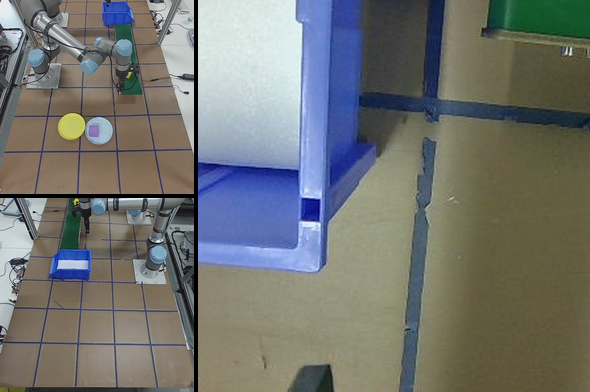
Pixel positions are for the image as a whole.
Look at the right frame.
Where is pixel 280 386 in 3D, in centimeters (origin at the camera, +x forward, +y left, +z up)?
(45.9, 8.0, -13.5)

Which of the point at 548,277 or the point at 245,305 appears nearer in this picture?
the point at 548,277

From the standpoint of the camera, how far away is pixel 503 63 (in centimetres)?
37.7

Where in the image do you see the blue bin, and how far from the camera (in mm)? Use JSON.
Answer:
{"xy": [327, 38], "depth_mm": 255}

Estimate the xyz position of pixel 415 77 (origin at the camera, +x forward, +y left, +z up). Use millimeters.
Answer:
(387, -13, 76)

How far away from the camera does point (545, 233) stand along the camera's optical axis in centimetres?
40.1

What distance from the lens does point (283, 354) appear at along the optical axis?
45.2 centimetres

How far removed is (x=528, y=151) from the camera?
38.9 centimetres

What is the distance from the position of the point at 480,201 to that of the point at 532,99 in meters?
0.075

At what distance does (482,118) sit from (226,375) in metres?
0.260

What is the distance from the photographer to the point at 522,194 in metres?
0.397

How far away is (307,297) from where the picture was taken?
1.437ft

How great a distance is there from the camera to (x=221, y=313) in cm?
45.0

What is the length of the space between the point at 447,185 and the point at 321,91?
0.160 meters

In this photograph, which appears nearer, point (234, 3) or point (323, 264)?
point (323, 264)

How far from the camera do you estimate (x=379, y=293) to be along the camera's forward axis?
430mm

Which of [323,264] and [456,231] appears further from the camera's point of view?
[456,231]

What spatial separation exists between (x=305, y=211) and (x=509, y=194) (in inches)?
6.58
